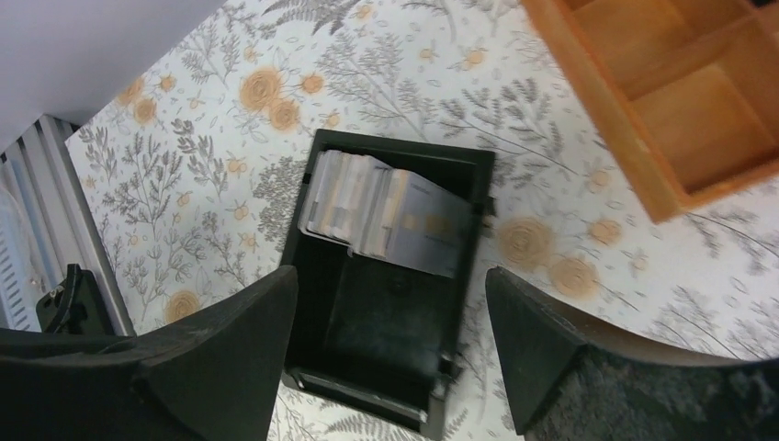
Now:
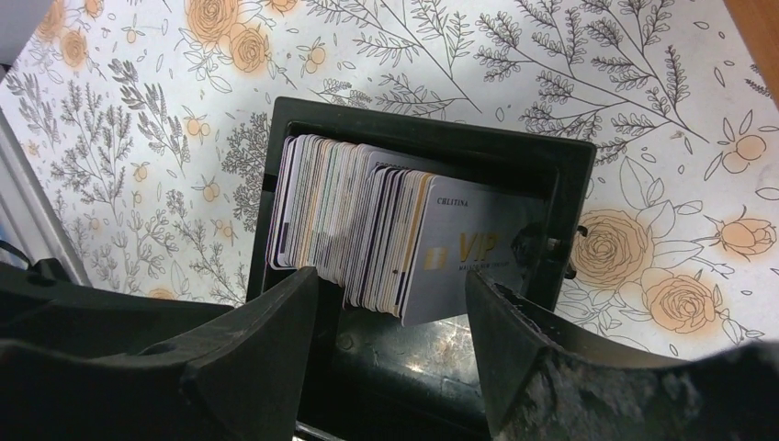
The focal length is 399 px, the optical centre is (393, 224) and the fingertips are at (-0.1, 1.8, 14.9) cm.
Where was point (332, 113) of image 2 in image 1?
[351, 137]
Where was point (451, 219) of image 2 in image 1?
[420, 199]
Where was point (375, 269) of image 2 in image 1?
[372, 227]
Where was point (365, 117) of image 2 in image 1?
[370, 140]
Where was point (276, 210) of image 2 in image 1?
[310, 195]
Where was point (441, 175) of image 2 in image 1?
[414, 173]
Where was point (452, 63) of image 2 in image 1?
[423, 127]
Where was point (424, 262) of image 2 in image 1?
[403, 222]
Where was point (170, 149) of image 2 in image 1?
[212, 181]
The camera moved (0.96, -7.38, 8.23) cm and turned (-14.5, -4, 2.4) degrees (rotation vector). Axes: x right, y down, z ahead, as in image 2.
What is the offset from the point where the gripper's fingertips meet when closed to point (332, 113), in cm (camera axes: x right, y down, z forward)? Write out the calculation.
In image 1: (351, 137)
Lens distortion: small
With the camera's turn undone = (351, 137) rotated by (14.5, 4, -2.4) degrees = (370, 25)
Disparity in y = 25 - 113 = -88 px
Pixels from centre = 25 - 224 = -199 px
Depth = (focal length × move down - pixels from centre × move ahead) / disparity = (399 × (-7.38) - (-199) × 8.23) / (-88) = (-2944.62 - (-1637.77)) / (-88) = -1306.85 / (-88) = 14.9 cm
Right of the camera = (x - centre x) × depth / focal length = (332 - 393) × 14.9 / 399 = -2.3 cm
Down from the camera = (y - centre y) × depth / focal length = (113 - 224) × 14.9 / 399 = -4.1 cm
From the fingertips = (right, down, depth) - fingertips = (-2.3, -4.1, 14.9) - (-0.1, 1.8, 14.9) = (-2.2, -5.9, 0.0) cm
Is that point where the fingertips would close? no
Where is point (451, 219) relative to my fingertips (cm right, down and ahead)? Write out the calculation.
In image 1: (420, 199)
Lens distortion: small
With the camera's turn undone = (420, 199) rotated by (14.5, 4, -2.4) degrees = (447, 91)
Disparity in y = 91 - 219 = -128 px
Pixels from centre = 91 - 224 = -133 px
Depth = (focal length × move down - pixels from centre × move ahead) / disparity = (399 × (-7.38) - (-133) × 8.23) / (-128) = (-2944.62 - (-1094.59)) / (-128) = -1850.03 / (-128) = 14.5 cm
Right of the camera = (x - centre x) × depth / focal length = (451 - 393) × 14.5 / 399 = 2.1 cm
Down from the camera = (y - centre y) × depth / focal length = (219 - 224) × 14.5 / 399 = -0.2 cm
From the fingertips = (right, down, depth) - fingertips = (2.1, -0.2, 14.5) - (-0.1, 1.8, 14.9) = (2.2, -2.0, -0.4) cm
Is that point where the fingertips would close? maybe
